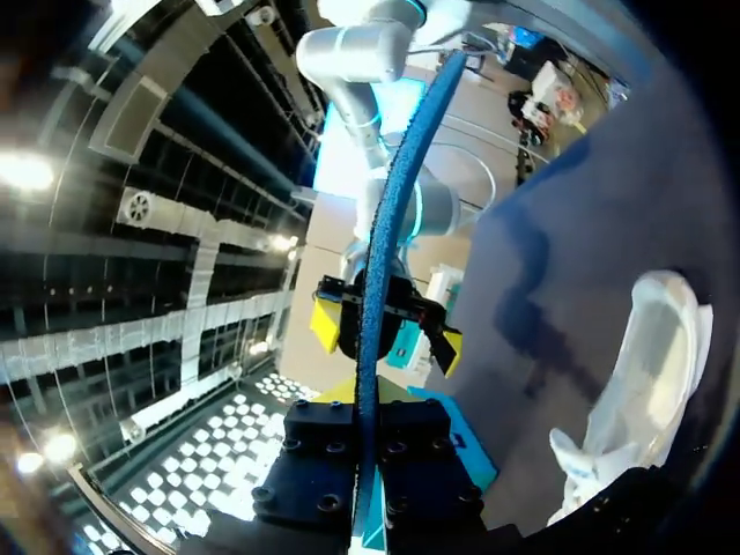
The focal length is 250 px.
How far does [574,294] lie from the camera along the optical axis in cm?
28.6

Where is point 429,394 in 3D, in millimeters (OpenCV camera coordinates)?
(169, 306, 608)

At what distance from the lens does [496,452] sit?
1.033 ft

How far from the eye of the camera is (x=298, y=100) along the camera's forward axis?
5.670 m

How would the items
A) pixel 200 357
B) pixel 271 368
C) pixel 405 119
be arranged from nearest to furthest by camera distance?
1. pixel 405 119
2. pixel 200 357
3. pixel 271 368

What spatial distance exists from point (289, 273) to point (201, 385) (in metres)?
4.794

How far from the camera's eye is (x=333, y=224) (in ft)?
7.233

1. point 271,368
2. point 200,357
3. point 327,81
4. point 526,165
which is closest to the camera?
point 327,81

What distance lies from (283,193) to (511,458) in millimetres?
8023

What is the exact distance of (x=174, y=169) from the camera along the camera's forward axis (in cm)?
356.8

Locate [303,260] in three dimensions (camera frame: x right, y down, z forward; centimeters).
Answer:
(-62.5, -22.0, 230.8)

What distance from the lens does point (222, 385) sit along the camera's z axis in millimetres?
6957

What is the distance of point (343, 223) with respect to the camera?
219.2cm

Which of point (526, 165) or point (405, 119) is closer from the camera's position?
point (405, 119)

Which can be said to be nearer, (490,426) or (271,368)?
(490,426)

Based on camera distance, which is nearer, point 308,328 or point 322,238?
point 322,238

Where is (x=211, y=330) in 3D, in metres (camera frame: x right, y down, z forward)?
(-4.742, 1.411, 6.204)

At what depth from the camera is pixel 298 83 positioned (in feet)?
17.340

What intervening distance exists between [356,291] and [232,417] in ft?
27.812

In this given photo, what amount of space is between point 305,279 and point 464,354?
191.2 cm

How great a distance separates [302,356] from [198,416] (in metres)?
6.363

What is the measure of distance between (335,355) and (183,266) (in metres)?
4.904

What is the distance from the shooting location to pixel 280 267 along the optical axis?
26.133 ft
